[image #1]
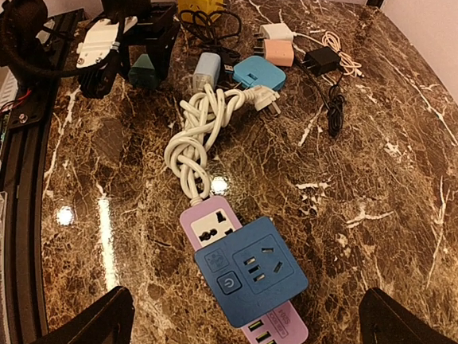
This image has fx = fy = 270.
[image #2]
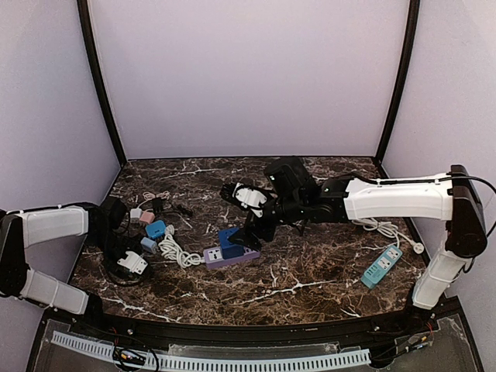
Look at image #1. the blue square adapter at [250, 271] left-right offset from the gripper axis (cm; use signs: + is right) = 0.2
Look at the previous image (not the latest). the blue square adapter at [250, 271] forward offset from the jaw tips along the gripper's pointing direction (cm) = 6.3
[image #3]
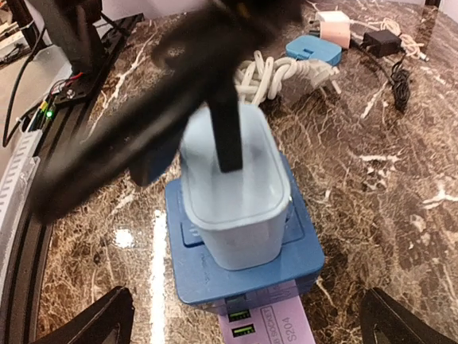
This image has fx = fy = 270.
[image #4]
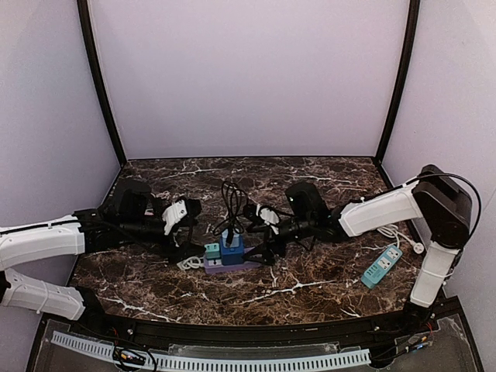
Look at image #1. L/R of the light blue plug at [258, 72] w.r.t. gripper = right
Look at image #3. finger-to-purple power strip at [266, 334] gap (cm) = 5.7
